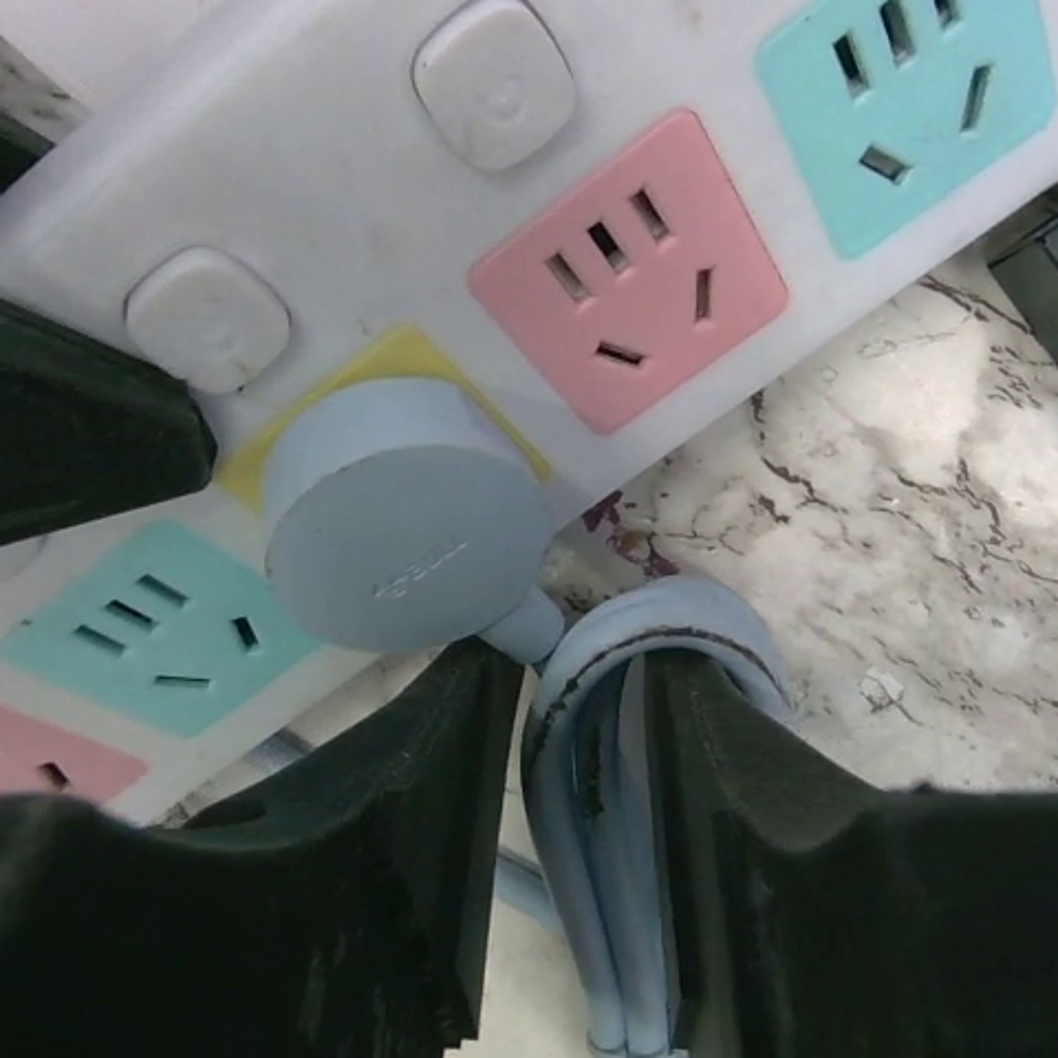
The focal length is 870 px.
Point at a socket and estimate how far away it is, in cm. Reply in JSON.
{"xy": [900, 98], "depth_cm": 10.3}
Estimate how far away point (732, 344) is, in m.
0.12
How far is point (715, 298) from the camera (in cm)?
11.4
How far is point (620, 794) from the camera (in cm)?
14.5
